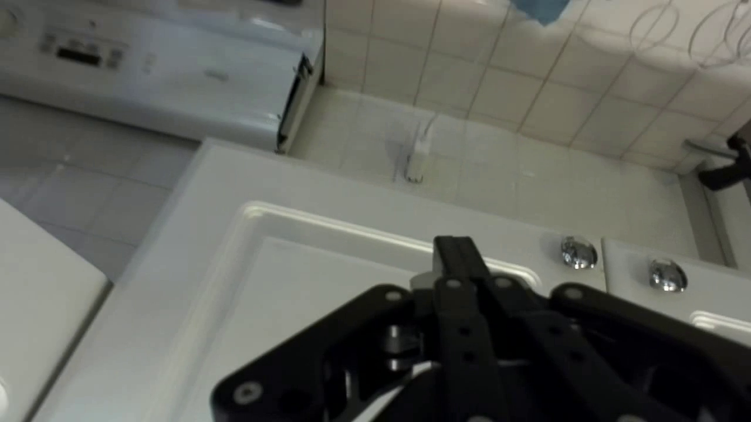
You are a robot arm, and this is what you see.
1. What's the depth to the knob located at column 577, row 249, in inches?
It's roughly 14.3 in from the lens.
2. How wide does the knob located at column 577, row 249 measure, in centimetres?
roughly 2.8 cm
